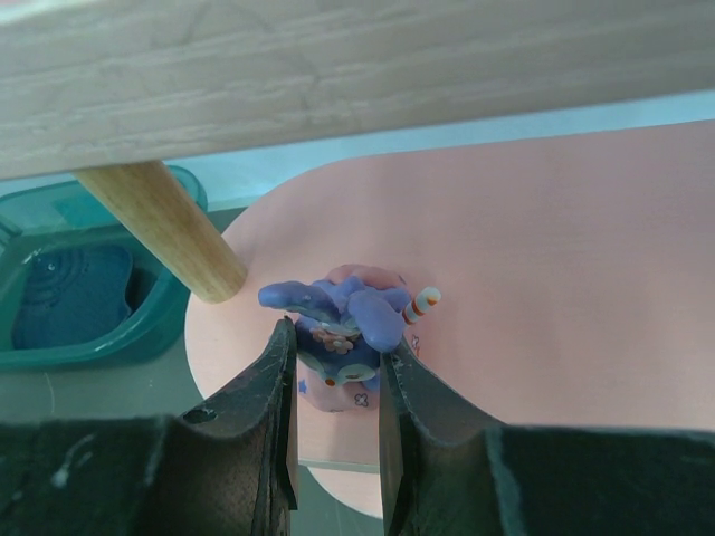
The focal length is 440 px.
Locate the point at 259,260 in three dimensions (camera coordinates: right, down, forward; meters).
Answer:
(-0.054, -0.006, 0.242)

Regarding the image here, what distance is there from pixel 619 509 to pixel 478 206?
20.7 cm

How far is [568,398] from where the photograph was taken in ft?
0.529

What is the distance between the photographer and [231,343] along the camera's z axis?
21.3 cm

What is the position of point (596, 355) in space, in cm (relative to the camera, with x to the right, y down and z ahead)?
(9.2, 3.2, 16.8)

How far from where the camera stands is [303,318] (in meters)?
0.133

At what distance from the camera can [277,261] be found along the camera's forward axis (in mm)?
238

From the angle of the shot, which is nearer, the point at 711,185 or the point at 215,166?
the point at 711,185

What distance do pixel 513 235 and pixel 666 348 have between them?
0.078 meters

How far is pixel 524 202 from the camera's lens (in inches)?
8.66

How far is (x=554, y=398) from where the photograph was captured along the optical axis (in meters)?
0.162

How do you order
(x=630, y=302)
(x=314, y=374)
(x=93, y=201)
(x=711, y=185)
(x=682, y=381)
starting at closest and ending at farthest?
(x=314, y=374)
(x=682, y=381)
(x=630, y=302)
(x=711, y=185)
(x=93, y=201)

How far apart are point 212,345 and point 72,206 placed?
49.6cm

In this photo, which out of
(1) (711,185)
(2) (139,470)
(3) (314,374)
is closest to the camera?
(2) (139,470)

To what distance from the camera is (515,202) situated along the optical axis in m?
0.221

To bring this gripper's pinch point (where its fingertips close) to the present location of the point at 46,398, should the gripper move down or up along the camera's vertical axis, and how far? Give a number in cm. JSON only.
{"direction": "down", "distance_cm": 11.8}

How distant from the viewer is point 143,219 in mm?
179

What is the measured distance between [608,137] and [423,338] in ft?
0.498

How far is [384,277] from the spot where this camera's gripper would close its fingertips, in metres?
0.022

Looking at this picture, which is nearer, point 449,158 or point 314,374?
point 314,374

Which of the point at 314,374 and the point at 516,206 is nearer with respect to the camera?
the point at 314,374

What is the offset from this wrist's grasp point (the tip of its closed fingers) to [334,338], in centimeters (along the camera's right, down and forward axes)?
(-0.3, 0.0, -1.9)

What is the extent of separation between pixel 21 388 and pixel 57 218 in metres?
0.237

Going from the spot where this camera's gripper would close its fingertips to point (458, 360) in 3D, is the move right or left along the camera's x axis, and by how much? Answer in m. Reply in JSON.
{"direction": "right", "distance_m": 0.045}

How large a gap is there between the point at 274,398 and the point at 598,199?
0.630 feet

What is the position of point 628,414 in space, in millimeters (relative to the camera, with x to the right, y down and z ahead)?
(96, 51, 153)

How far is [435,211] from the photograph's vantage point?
0.231 m
